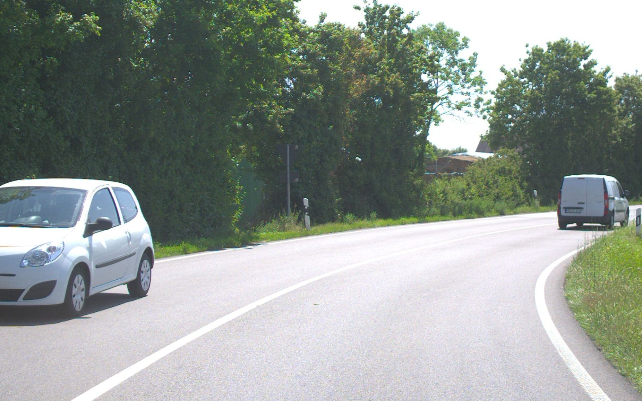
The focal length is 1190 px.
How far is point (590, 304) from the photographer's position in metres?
14.6

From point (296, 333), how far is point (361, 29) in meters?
28.9

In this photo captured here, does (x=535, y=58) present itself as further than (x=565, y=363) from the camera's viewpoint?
Yes

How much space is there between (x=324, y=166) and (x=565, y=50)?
2800 centimetres

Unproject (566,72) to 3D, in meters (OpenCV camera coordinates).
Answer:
(12.46, -6.45, 60.44)

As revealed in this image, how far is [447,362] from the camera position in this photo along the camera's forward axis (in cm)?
1024

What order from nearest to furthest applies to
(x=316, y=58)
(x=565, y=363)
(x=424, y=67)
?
(x=565, y=363) < (x=316, y=58) < (x=424, y=67)

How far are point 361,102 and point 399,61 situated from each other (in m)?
3.24

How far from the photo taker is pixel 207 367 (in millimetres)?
9673

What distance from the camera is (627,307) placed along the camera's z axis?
13164 millimetres

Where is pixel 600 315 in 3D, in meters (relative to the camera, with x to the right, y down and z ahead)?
(3.15, 1.28, 13.41)

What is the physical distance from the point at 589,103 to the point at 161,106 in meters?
39.3

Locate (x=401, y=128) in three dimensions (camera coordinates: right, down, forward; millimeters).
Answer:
(3058, -2704, 45020)

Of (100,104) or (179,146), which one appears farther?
(179,146)

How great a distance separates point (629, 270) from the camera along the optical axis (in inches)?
670

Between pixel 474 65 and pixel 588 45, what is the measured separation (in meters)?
15.1

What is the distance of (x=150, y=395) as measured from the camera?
27.6ft

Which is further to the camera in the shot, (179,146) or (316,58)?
(316,58)

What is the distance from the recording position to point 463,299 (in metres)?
15.8

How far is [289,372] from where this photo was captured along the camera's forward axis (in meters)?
9.53

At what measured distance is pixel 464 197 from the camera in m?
51.2

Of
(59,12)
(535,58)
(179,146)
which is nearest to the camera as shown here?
(59,12)

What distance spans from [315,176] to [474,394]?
2943cm
